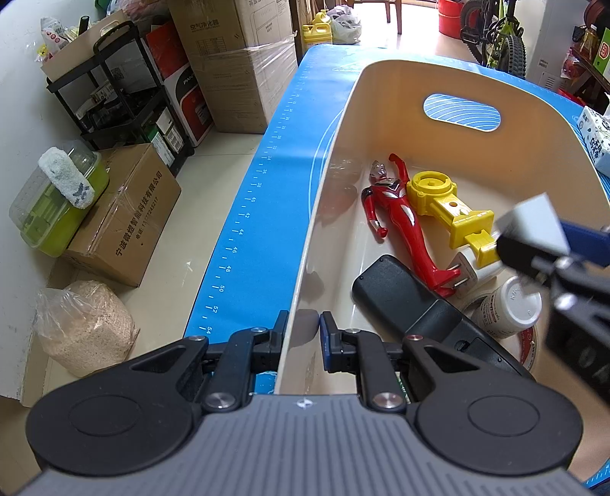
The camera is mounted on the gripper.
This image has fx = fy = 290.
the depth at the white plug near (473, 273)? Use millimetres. Approx. 176 millimetres.
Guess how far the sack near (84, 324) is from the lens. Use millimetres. Approx. 545 millimetres.
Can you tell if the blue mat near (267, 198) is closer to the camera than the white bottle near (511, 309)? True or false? False.
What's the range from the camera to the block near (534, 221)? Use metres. Approx. 0.106 metres.
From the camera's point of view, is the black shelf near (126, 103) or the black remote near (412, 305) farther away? The black shelf.
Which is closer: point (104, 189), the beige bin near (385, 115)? The beige bin near (385, 115).
